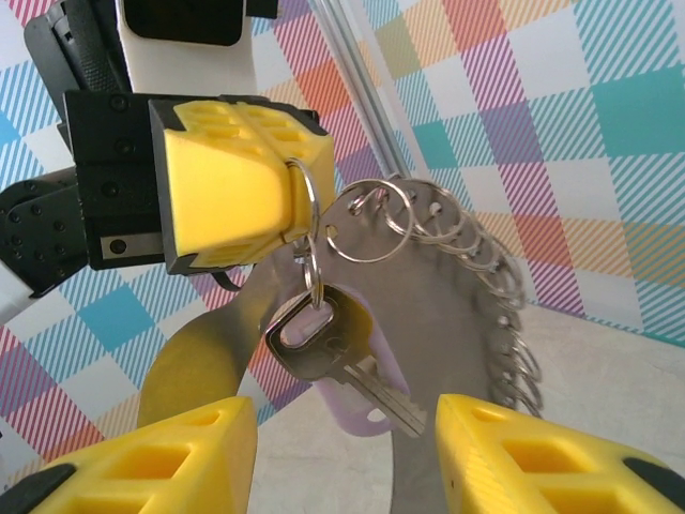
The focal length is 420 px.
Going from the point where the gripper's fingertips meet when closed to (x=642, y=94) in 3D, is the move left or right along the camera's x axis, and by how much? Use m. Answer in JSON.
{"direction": "right", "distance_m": 0.315}

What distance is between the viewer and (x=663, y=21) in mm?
387

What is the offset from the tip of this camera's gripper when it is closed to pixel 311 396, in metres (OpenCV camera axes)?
(-0.049, 0.221, 0.685)

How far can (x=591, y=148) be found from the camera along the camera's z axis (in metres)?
0.51

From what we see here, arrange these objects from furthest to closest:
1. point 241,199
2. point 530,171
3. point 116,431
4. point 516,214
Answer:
point 116,431 > point 516,214 > point 530,171 > point 241,199

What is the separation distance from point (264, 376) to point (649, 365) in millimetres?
625

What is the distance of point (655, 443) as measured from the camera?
1.448ft

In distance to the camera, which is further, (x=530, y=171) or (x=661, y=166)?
(x=530, y=171)

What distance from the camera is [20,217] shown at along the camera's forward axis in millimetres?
229

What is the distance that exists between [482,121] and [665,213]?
270mm

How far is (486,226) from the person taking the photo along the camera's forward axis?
757mm

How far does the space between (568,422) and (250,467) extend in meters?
0.53

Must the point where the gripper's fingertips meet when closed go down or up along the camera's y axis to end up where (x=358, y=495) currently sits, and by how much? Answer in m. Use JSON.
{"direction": "down", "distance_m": 0.275}

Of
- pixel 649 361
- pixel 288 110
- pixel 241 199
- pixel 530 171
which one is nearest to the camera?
pixel 241 199

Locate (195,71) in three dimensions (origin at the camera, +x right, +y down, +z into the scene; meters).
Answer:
(-0.056, -0.073, 0.163)

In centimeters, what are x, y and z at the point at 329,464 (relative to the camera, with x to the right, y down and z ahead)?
(-1.2, 30.2, 61.5)

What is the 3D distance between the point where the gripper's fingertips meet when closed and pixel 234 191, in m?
0.06

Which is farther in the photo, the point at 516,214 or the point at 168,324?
the point at 168,324

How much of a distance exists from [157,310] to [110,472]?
0.72 meters

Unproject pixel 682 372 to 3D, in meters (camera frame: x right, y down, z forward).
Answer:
(0.412, 0.136, 0.499)

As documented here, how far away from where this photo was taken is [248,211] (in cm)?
10.6

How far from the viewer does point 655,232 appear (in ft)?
1.63

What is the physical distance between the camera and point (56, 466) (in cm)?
6.4

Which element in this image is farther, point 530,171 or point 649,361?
point 530,171

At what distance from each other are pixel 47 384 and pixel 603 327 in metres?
0.87

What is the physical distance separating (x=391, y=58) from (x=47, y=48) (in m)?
0.61

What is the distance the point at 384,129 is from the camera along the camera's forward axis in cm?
83.8
